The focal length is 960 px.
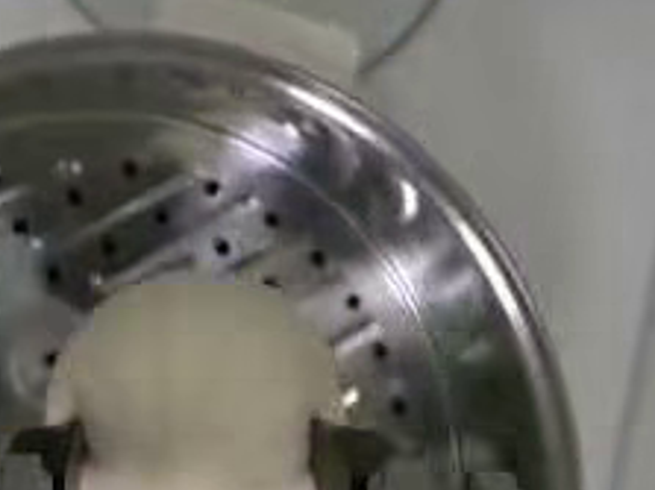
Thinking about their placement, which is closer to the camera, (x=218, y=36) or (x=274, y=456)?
(x=274, y=456)

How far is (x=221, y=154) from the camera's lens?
38.6 cm

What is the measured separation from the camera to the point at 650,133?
2.144 feet

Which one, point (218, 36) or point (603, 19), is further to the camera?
point (603, 19)

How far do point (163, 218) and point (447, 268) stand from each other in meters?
0.111

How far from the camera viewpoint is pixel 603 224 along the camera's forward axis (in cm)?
63.0

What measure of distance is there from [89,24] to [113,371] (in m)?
0.342

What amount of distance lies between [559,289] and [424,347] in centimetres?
25.0

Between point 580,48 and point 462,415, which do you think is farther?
point 580,48

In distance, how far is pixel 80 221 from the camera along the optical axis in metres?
0.365

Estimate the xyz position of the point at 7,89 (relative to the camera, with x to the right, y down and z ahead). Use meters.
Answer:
(-0.109, -0.053, 0.314)

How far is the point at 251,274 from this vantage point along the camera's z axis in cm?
38.4

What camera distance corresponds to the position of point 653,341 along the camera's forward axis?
628 mm

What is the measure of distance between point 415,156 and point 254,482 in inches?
5.65

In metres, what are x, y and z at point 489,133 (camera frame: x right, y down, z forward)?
(0.095, -0.068, 0.610)

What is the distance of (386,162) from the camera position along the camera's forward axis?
1.126ft

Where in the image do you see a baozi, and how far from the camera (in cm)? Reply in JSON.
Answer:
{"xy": [186, 403], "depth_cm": 23.8}

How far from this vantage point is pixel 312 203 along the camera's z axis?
1.275 feet
